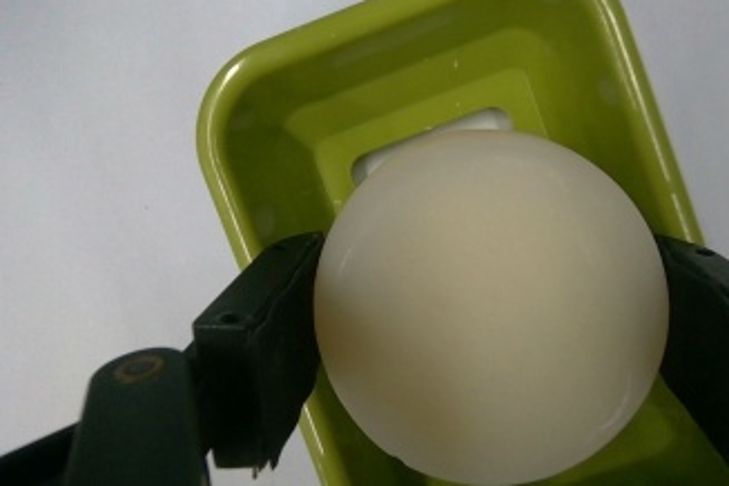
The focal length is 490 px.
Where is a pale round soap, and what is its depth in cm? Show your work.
Position in the image: (491, 282)
Edge pixels: (315, 308), (667, 308)
Size in pixels = 667 - 315 = 352 px
Physical size: about 5.9 cm
Depth = focal length * physical size / size in pixels = 490 * 5.9 / 352 = 8.2 cm
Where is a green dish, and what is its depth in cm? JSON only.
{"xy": [500, 36], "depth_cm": 11.8}
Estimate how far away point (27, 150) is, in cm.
14.1
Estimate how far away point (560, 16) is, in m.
0.106
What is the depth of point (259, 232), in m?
0.106
